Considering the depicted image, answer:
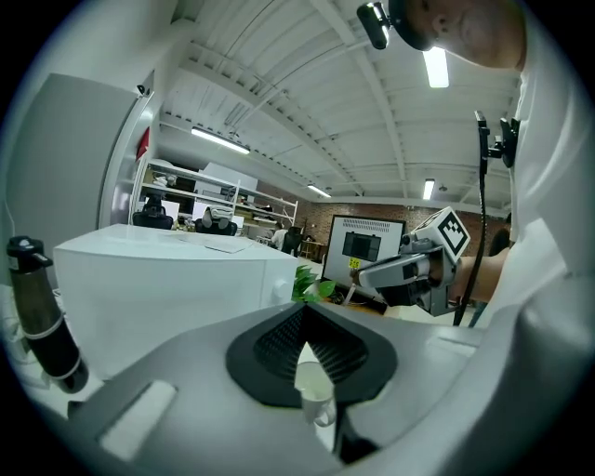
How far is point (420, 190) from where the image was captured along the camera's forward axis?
3407 millimetres

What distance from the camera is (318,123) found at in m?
2.038

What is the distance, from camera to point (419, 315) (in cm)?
187.1

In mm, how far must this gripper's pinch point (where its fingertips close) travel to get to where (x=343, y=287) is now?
756

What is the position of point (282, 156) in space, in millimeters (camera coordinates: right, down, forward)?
(-484, -2142, 3435)

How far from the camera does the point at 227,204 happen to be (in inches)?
118.28

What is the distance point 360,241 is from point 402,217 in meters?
4.333

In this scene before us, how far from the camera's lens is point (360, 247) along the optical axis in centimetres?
74.2

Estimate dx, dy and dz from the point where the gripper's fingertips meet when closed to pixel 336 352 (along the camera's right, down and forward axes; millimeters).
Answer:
(13, 16, -42)

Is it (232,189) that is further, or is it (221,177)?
(221,177)

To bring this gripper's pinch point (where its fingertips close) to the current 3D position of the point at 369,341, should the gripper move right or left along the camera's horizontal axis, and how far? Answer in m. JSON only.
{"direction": "right", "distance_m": 0.023}

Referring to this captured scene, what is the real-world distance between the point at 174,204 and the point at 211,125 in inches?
71.71

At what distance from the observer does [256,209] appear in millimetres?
3338

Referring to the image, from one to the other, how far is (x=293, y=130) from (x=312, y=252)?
12.306 feet

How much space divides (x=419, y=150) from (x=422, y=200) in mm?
2275

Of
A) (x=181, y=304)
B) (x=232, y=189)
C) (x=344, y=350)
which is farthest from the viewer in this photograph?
(x=232, y=189)

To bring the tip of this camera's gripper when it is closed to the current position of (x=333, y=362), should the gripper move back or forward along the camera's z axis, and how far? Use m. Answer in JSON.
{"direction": "back", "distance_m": 0.040}

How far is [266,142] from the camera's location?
9.388 ft

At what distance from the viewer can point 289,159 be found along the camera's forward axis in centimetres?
353.0

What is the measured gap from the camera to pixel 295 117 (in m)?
1.975

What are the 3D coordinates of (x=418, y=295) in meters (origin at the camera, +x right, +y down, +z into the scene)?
(0.197, 0.097, 0.183)

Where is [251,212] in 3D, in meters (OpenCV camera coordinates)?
(-1.221, -0.612, 3.381)

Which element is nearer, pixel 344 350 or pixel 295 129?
pixel 344 350

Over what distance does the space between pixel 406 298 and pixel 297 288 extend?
1.308 feet

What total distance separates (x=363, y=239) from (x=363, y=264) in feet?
0.451

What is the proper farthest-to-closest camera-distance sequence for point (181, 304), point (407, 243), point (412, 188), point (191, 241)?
point (412, 188)
point (191, 241)
point (407, 243)
point (181, 304)
